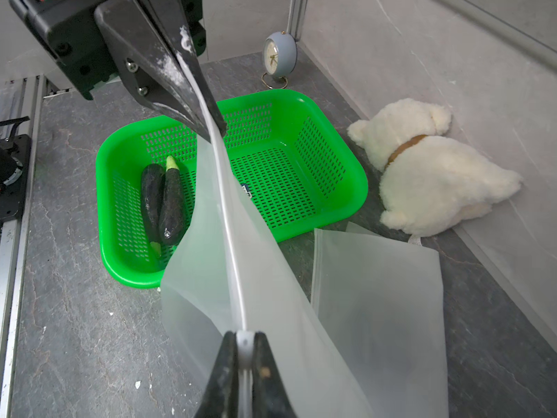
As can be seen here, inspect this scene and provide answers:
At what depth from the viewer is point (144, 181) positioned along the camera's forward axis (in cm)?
37.4

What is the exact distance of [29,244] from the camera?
337 mm

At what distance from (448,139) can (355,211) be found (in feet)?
0.658

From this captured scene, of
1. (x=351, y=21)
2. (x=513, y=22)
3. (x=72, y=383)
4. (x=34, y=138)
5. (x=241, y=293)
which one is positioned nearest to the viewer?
(x=241, y=293)

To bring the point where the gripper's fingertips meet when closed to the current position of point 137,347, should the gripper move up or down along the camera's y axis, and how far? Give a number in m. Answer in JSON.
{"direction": "down", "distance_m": 0.126}

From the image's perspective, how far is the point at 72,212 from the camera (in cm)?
37.2

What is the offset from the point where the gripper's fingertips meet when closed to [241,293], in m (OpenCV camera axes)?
(-0.004, -0.018, 0.001)

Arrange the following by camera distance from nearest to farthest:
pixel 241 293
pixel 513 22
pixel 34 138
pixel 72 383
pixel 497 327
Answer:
pixel 241 293, pixel 72 383, pixel 513 22, pixel 497 327, pixel 34 138

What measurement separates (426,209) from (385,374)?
8.23 inches

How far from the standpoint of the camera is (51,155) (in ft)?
1.380

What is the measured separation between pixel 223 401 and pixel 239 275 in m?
0.043

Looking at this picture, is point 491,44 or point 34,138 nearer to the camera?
point 491,44

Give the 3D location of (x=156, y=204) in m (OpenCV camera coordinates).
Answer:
(-0.204, -0.006, 0.366)

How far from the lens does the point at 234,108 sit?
0.410 meters

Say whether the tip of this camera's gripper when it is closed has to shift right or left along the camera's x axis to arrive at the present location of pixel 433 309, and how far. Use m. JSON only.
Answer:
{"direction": "right", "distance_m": 0.208}

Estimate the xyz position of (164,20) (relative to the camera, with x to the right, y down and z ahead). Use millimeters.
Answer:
(-61, -93, 117)

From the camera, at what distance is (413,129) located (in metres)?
0.427

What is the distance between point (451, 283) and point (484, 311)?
0.049 m

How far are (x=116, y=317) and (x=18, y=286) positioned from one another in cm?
16.6

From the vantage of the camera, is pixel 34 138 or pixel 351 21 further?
pixel 351 21

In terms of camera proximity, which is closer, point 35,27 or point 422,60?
point 35,27

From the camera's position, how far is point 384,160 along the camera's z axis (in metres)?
0.452

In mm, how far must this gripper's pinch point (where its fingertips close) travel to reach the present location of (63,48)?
163

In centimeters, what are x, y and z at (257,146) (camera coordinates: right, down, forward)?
(-4.7, -12.1, 48.3)

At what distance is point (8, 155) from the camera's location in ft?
1.213

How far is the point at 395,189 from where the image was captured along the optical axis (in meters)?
0.401

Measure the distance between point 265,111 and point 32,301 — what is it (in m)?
0.471
